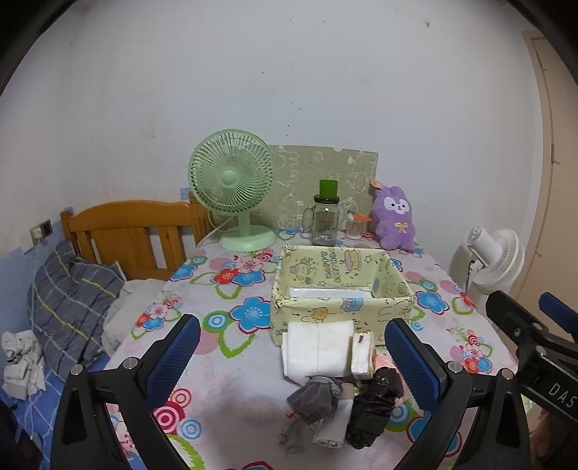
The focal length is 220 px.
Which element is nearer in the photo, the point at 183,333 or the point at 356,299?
the point at 183,333

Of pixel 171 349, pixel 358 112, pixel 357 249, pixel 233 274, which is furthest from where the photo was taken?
pixel 358 112

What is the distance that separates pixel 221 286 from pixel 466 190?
95.1 cm

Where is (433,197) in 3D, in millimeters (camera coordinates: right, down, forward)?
(538, -210, 700)

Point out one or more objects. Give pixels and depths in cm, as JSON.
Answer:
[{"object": "grey sock", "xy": [318, 394], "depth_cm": 20.0}, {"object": "yellow fabric box", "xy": [340, 289], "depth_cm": 42.2}, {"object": "flowered tablecloth", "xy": [224, 365], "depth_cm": 27.7}, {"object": "crumpled black bag", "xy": [374, 409], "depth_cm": 19.0}, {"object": "folded white cloth", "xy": [318, 349], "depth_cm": 24.2}]

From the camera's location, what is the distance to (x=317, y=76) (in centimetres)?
53.8

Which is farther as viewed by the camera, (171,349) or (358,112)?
(358,112)

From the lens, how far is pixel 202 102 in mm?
573

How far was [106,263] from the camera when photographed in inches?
31.85

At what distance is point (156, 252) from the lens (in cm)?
80.5

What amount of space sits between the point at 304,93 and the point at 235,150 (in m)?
0.341

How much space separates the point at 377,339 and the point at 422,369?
0.258 m

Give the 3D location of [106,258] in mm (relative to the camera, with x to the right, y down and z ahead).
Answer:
(-890, 27, 798)

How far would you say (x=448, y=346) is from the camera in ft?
0.934

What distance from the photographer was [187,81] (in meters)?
0.531

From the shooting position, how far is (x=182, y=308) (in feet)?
1.238

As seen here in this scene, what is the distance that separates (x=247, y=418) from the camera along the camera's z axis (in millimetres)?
207

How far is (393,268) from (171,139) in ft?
2.561
